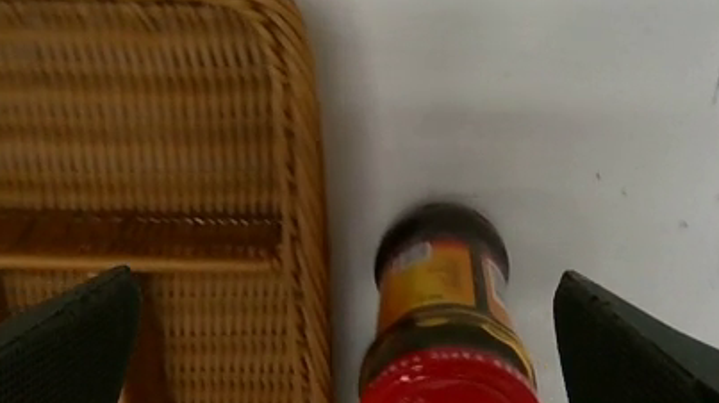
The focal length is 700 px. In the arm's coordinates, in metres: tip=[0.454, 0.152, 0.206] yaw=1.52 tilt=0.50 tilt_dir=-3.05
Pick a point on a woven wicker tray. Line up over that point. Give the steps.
Woven wicker tray: at (29, 118)
Where the gripper would land: (391, 86)
Gap right in the picture ≈ -0.175 m
Gap up in the picture ≈ -0.019 m
Picture right, in the arm's axes = (cos(yaw), sin(yaw)) = (cos(1.52), sin(1.52)) = (0.051, 0.999)
Picture up, in the arm's axes = (-sin(yaw), cos(yaw)) = (-0.999, 0.051)
Move = gap right * picture right + gap up * picture up = -0.175 * (0.051, 0.999) + (-0.019) * (-0.999, 0.051) = (0.010, -0.176) m
Goal = tip + move = (0.454, 0.152) + (0.010, -0.176) = (0.464, -0.024) m
Distance to move = sqrt(0.010^2 + (-0.176)^2) = 0.176 m
Already lined up (within 0.02 m)? 0.176 >= 0.02, so no
